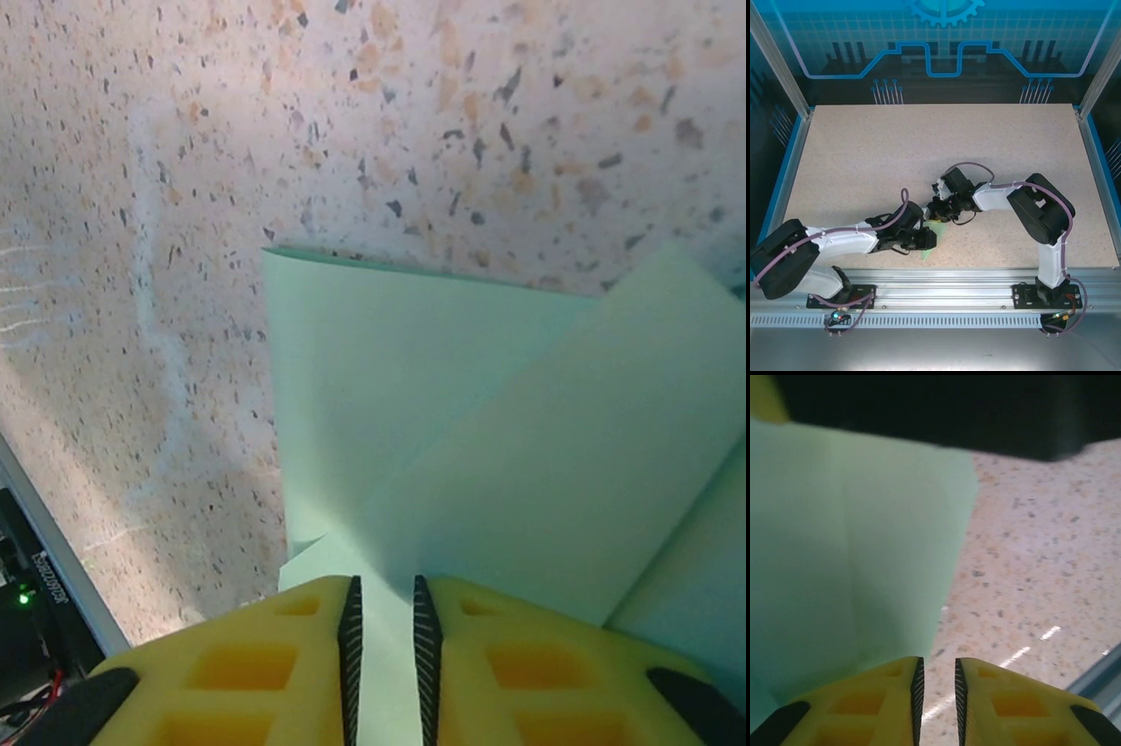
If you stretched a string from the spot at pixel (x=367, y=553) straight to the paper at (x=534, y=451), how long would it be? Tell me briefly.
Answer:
About 0.045m.
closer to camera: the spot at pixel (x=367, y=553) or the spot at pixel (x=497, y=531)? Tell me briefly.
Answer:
The spot at pixel (x=497, y=531) is the nearer one.
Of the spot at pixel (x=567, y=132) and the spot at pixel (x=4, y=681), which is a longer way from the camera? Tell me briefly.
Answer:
Probably the spot at pixel (x=4, y=681).
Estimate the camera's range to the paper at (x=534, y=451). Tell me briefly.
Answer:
It's 0.074m away.
